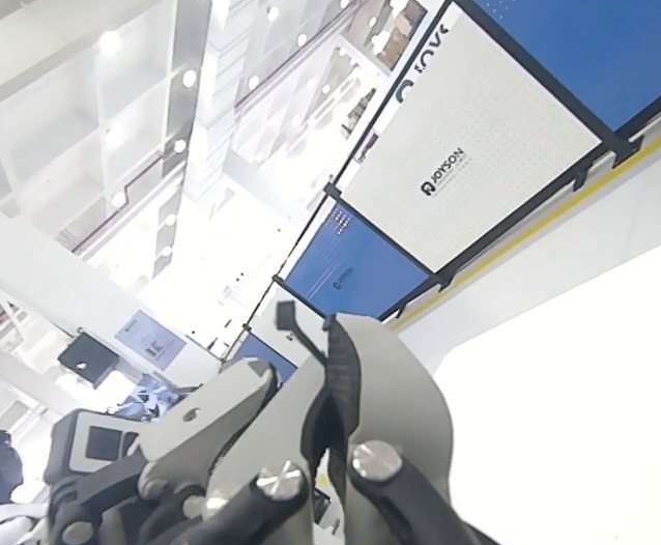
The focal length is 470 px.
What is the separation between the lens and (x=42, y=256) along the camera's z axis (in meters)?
3.356

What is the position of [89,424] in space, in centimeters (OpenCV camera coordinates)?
(-11.7, 7.6, 22.5)

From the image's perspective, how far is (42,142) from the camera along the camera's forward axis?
412.3cm

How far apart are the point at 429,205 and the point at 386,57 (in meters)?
4.220

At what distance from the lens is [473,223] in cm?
264.6

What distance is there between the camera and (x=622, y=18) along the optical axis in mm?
1804

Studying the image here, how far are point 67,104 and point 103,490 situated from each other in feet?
15.400

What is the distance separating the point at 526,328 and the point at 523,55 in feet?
5.993

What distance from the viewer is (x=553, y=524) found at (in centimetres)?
32.1

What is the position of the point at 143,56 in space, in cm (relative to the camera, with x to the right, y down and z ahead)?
(-161.8, -182.9, 460.2)

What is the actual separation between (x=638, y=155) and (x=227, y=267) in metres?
4.551

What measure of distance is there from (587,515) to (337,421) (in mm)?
308

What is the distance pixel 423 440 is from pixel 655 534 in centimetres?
27.5

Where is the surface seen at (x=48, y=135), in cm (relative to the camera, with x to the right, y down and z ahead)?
(-224.5, -103.6, 414.7)

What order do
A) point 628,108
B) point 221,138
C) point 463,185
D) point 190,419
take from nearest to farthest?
point 190,419
point 628,108
point 463,185
point 221,138

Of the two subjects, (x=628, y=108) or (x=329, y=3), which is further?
(x=329, y=3)

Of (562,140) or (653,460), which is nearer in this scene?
(653,460)

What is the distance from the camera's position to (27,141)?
4.017 meters

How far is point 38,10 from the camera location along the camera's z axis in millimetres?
3499

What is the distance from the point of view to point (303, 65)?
6265 millimetres

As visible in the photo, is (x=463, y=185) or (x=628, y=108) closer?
(x=628, y=108)

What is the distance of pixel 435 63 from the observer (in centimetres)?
222.3

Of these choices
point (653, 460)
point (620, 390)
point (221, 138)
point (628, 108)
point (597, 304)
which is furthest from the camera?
point (221, 138)
